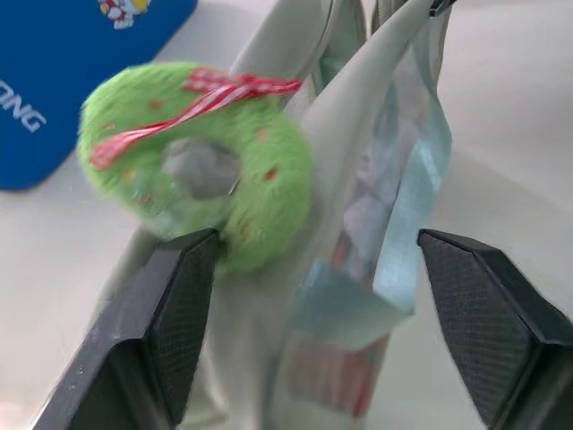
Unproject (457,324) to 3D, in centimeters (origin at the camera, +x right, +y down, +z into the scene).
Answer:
(4.0, 2.6, 8.3)

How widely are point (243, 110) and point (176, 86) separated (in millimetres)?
21

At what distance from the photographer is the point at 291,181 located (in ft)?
0.31

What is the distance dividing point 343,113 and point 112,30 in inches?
13.75

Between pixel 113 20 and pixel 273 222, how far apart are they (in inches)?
14.71

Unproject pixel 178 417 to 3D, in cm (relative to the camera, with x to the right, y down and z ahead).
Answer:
(-2.1, 4.0, 6.9)

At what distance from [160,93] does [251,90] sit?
2.6 centimetres

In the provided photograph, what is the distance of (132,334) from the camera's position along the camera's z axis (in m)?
0.06

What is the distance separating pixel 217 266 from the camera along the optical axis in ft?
0.33

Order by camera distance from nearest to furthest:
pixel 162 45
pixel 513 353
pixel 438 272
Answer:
1. pixel 513 353
2. pixel 438 272
3. pixel 162 45

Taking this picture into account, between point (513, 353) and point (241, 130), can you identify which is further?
point (241, 130)

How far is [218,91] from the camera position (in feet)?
0.34

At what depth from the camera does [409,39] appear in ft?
0.45

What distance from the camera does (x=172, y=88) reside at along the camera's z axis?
0.10 meters

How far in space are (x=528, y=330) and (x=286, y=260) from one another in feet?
0.19

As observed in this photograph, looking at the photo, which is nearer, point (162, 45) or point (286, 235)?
point (286, 235)

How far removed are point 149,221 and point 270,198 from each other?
1.51 inches

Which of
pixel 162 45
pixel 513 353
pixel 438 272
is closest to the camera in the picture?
pixel 513 353

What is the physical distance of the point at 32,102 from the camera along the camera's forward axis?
0.31 meters

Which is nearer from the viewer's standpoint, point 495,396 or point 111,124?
point 495,396

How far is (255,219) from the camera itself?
93 mm

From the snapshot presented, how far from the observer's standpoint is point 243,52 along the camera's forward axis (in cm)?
15.2

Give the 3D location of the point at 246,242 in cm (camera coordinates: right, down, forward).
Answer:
(-1.1, 0.7, 9.5)
